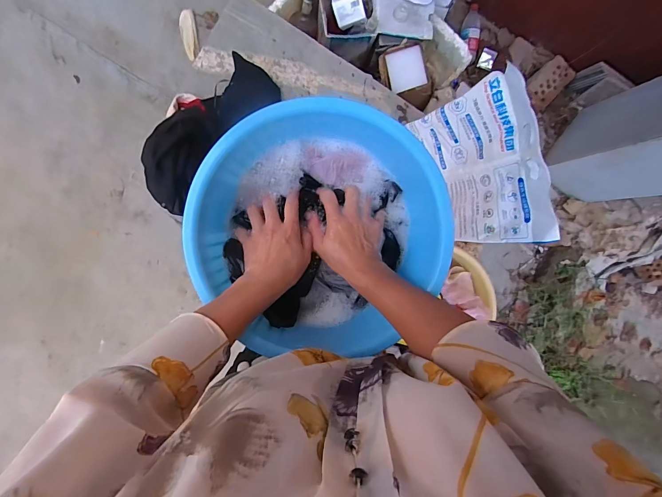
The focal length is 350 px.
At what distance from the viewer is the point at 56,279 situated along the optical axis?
138.7 centimetres

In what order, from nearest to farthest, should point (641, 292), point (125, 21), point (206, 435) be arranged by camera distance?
point (206, 435), point (125, 21), point (641, 292)

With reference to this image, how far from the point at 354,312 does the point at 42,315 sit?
4.769 ft

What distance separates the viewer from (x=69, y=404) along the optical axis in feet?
0.94

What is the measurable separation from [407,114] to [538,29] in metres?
0.83

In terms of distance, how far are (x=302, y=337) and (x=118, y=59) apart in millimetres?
1450

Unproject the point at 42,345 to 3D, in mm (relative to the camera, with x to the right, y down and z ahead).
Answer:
(-1146, 383, 1370)

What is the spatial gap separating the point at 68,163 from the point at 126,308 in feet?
2.04

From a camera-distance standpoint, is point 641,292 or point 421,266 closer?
point 421,266

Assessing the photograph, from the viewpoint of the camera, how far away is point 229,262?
0.52 metres

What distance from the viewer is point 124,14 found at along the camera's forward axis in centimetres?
132.7

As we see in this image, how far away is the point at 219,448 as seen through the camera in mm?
203

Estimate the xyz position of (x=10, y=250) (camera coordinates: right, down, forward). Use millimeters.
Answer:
(-1261, 10, 1360)

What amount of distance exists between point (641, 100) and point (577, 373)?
1296mm

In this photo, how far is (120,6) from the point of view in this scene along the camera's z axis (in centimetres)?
132.1

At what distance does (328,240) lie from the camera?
1.670 feet

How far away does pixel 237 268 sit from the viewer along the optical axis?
51.6 cm

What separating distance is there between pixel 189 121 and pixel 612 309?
2.18 metres

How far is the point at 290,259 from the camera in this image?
486 millimetres

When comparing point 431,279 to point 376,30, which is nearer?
point 431,279

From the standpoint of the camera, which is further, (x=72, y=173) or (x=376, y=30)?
(x=72, y=173)

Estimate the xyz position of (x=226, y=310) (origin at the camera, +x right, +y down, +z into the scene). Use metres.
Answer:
(-0.126, 0.075, 0.415)

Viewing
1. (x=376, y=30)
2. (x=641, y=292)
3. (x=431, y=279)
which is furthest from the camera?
(x=641, y=292)
